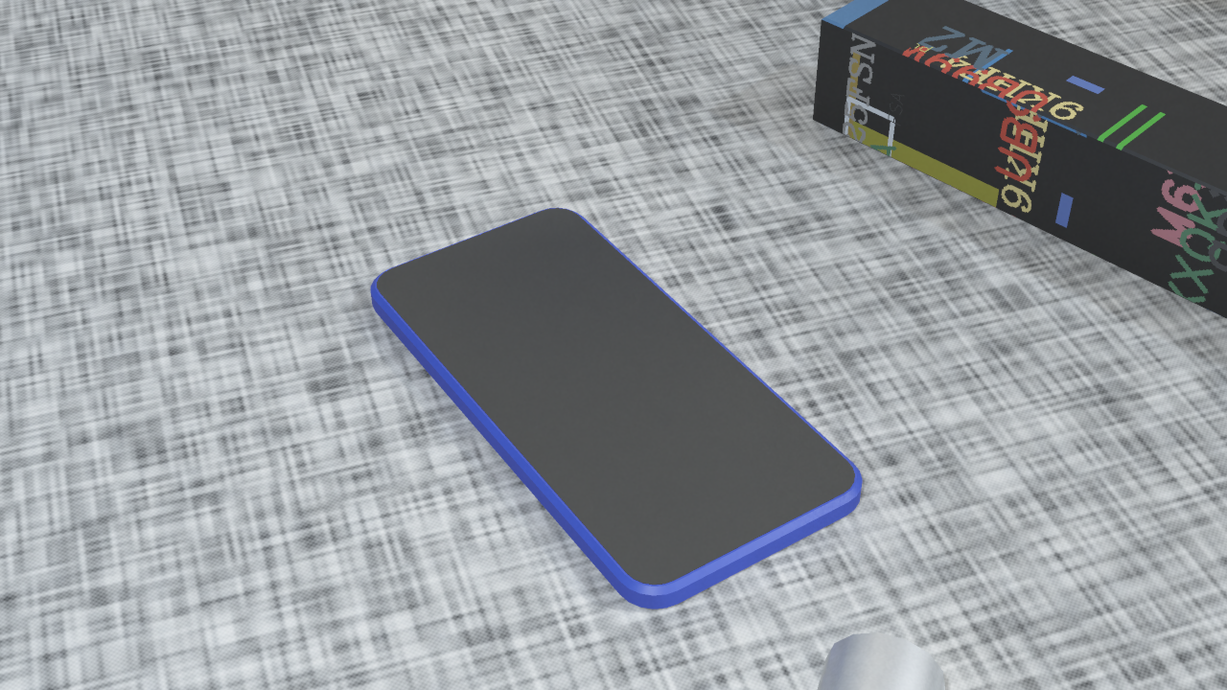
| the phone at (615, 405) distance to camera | 43.7 cm |
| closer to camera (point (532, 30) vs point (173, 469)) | point (173, 469) |
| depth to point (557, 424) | 43.2 cm |
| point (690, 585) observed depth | 39.2 cm |
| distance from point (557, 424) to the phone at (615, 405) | 1.7 cm |
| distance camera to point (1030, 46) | 51.7 cm |
